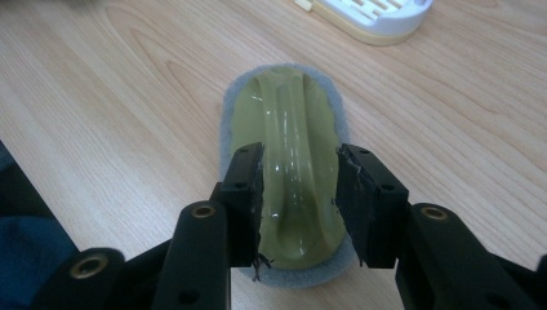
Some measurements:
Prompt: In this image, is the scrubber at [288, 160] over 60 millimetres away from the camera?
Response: yes

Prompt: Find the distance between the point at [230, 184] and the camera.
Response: 7.9 centimetres

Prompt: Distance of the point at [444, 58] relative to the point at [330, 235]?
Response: 17.3 centimetres

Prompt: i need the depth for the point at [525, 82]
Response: 20.5 centimetres

